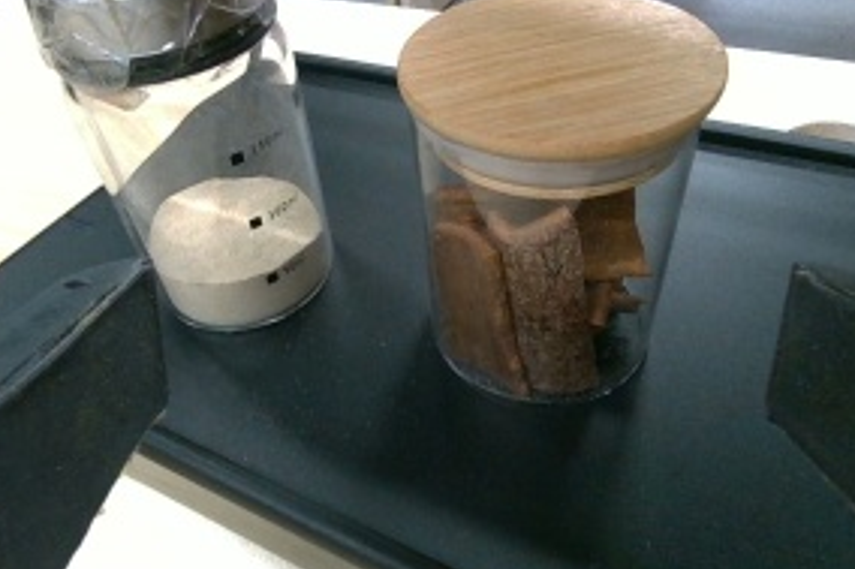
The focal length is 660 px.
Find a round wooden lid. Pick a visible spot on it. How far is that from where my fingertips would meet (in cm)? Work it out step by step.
Where the fingertips would meet: at (454, 276), depth ≈ 11.2 cm
Round wooden lid: at (555, 73), depth ≈ 13.2 cm
Forward = object depth − fingertip depth = 13.2 − 11.2 = 2.0 cm
Right of the fingertips ≈ 2.2 cm
Down from the fingertips ≈ -4.0 cm
Distance = √(forward² + right² + down²) = √(2.0² + 2.2² + (-4.0)²) = 5.0 cm
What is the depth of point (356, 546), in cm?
14.9
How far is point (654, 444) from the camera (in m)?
0.165
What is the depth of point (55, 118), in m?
0.335
